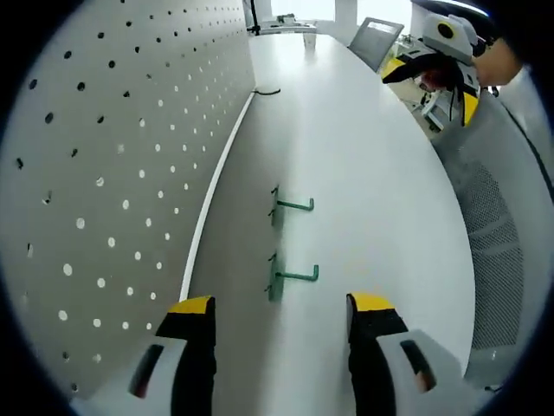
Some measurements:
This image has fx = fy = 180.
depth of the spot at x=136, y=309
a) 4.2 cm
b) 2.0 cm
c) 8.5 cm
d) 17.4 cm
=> c
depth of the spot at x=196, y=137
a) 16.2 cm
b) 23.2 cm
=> a
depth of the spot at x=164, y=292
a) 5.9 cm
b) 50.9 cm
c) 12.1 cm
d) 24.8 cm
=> c
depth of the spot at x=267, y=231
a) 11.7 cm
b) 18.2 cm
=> b
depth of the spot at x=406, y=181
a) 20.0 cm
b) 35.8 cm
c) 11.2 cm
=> a
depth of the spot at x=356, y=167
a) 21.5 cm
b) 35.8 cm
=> a
